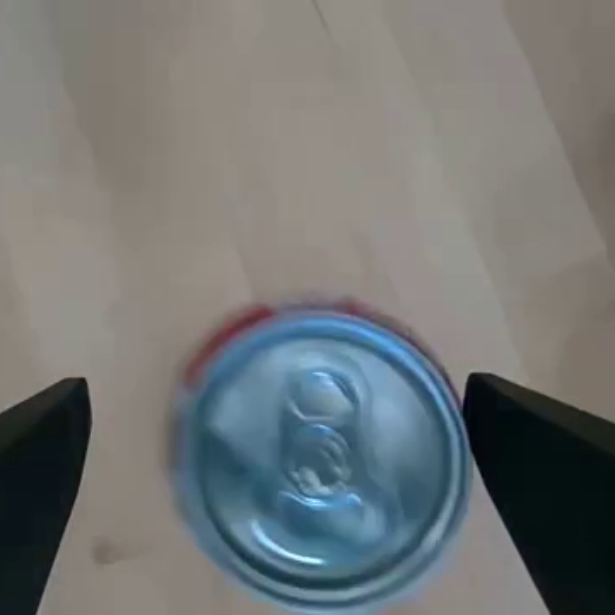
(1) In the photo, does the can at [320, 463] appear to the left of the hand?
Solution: Nope
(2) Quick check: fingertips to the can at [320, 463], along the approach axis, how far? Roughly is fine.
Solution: 8 cm
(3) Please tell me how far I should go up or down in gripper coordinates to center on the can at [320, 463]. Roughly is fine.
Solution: Down by 7 cm
